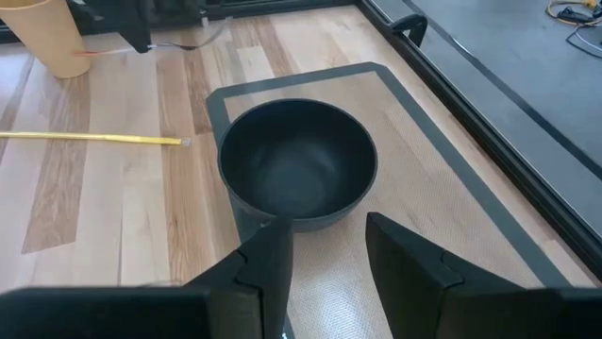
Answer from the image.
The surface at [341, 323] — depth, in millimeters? It's 266mm away.
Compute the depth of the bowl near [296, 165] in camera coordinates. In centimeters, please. Looks like 34.4cm.
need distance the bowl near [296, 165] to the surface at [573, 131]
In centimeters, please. Approximately 222.7cm.
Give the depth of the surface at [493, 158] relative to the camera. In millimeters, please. Depth: 389mm.
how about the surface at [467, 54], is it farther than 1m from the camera yes
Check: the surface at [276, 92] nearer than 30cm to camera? no
